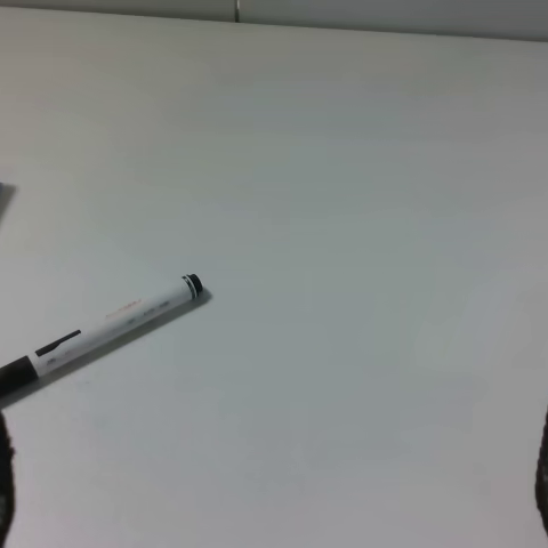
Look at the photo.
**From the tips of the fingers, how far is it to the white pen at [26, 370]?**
Roughly 0.311 metres

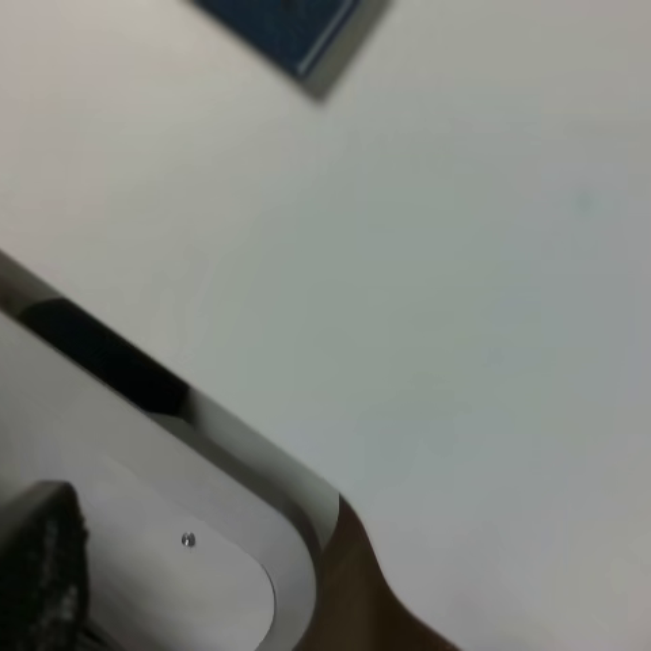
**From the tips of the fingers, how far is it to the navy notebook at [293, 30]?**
Roughly 0.251 metres

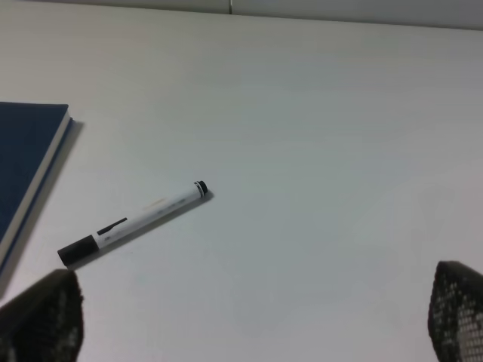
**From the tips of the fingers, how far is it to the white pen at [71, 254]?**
Roughly 0.313 metres

